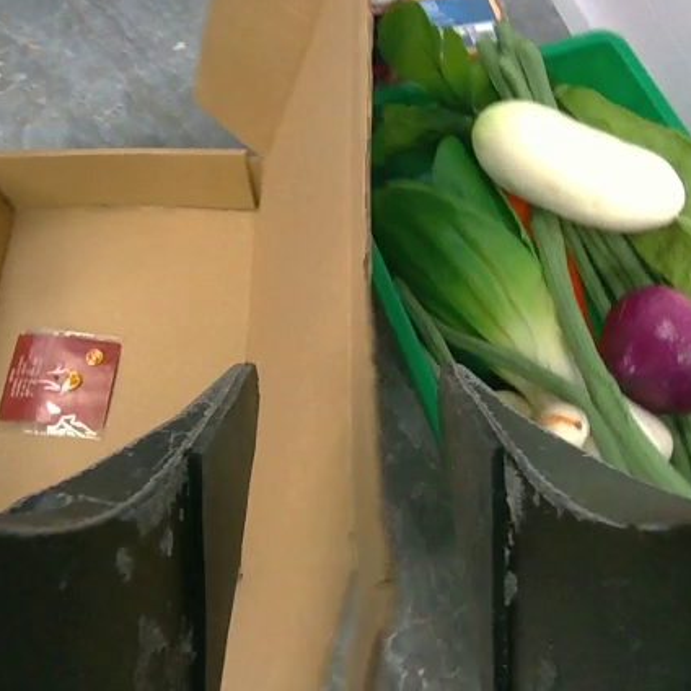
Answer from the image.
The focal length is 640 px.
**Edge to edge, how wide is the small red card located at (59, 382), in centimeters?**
Maybe 6.8 centimeters.

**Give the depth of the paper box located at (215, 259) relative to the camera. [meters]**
The depth is 0.440 meters.

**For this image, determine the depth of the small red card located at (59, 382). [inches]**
I'd estimate 15.9 inches.

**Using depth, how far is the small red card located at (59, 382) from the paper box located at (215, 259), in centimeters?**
roughly 12.7 centimeters

